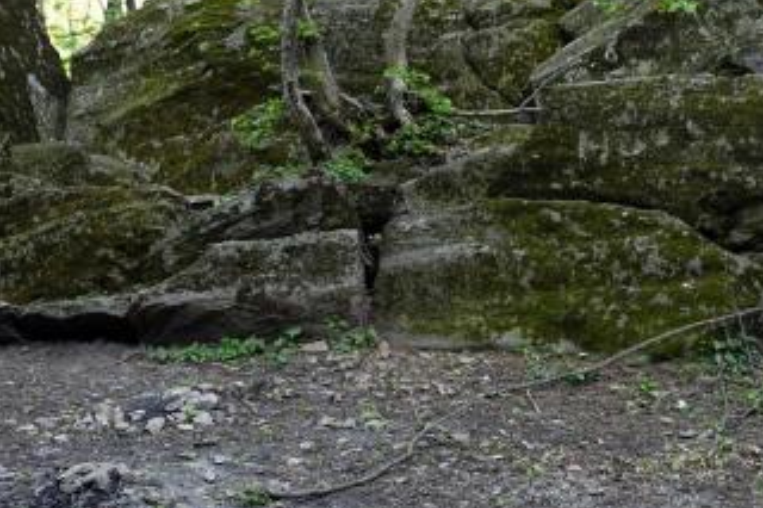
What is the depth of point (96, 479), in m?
4.879
